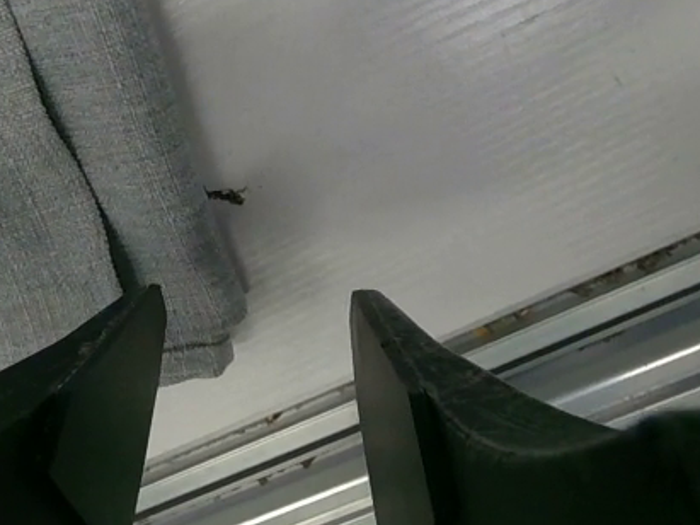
Say which is nearer to the lens: the spot at pixel (108, 72) or the spot at pixel (314, 200). Tell me briefly. The spot at pixel (108, 72), it seems.
Measured from the camera, is the spot at pixel (264, 374) farther than the spot at pixel (99, 241)? Answer yes or no. Yes
Please tell me the depth of the spot at pixel (177, 519) as seen from the camera. Tell me briefly. Estimated at 22.9 cm.
What's the distance from my viewpoint to the spot at pixel (380, 65)? Tell me briefly. 15.5 cm, roughly.
Report the depth value at the spot at pixel (16, 297). Tell me briefly. Its depth is about 17.4 cm.
